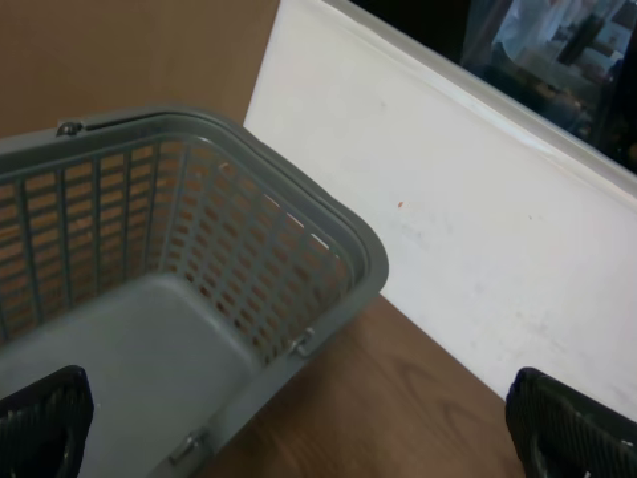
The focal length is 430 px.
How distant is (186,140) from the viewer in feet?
1.634

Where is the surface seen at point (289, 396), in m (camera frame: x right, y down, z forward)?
(-0.040, 0.214, 0.585)

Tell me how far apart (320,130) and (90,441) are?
0.564 m

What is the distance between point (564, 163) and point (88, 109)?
2.014 feet

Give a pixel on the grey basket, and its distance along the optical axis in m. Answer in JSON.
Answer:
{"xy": [201, 158], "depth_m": 0.510}

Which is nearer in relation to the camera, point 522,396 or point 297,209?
point 522,396

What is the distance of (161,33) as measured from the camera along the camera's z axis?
0.563 meters

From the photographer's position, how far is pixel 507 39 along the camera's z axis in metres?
0.579

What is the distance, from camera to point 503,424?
2.263 feet

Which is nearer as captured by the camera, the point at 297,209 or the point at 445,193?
the point at 297,209

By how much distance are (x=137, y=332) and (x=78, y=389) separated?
1.607ft

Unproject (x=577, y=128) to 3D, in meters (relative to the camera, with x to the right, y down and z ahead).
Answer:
(0.335, -0.144, 0.572)

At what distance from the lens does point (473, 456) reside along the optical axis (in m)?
0.626

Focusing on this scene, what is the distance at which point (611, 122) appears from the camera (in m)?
0.551

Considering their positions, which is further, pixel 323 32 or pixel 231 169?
pixel 323 32

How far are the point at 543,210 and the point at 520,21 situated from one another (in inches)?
9.67

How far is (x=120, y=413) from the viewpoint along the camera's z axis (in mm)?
462

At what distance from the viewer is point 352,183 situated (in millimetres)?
751
